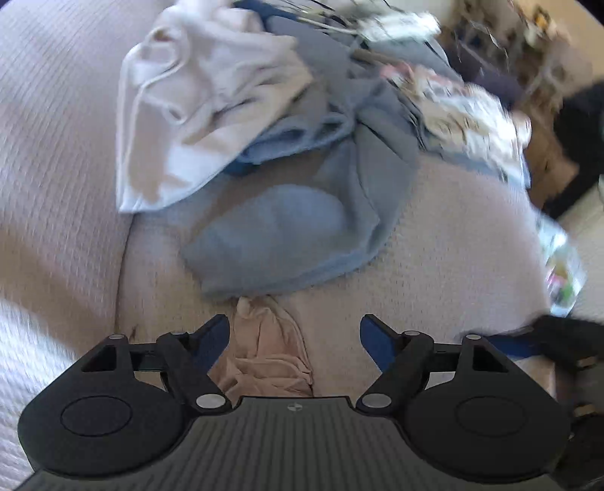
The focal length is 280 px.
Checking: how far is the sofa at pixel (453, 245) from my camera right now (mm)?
293 millimetres
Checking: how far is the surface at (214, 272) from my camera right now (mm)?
239 millimetres
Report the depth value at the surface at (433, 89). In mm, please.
338 millimetres
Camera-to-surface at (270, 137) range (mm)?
253 millimetres
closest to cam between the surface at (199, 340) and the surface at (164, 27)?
the surface at (199, 340)
